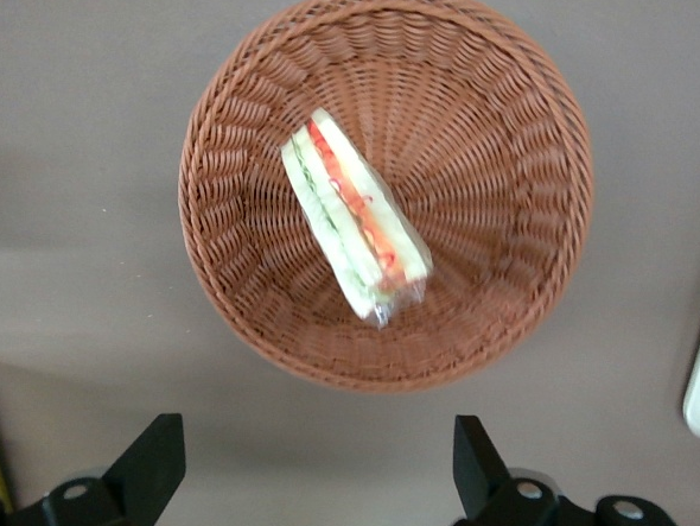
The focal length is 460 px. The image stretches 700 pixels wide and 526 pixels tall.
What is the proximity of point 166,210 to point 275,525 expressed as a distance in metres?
0.35

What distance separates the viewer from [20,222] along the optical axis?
1.282 feet

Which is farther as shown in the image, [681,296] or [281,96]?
[681,296]

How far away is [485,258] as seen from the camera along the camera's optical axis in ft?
1.24

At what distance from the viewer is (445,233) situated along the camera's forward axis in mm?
373

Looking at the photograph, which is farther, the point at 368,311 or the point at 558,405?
the point at 558,405

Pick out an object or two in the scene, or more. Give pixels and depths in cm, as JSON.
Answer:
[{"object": "round reddish-brown wicker basket", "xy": [508, 126], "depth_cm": 34.6}, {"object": "sandwich", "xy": [354, 215], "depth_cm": 28.4}]

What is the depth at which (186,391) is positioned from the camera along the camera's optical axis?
44.0 centimetres

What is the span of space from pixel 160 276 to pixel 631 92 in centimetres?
40.9

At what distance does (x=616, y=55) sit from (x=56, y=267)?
485mm

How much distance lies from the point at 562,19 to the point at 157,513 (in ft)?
1.26

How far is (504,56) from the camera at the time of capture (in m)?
0.30

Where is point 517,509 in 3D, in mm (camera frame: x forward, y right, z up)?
(95, 36, -52)

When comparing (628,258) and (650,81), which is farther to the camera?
(628,258)

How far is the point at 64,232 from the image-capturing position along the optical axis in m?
0.39

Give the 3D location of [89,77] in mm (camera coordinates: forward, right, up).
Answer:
(354, -198, 141)

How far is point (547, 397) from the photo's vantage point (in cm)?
43.3

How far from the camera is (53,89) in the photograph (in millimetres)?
358
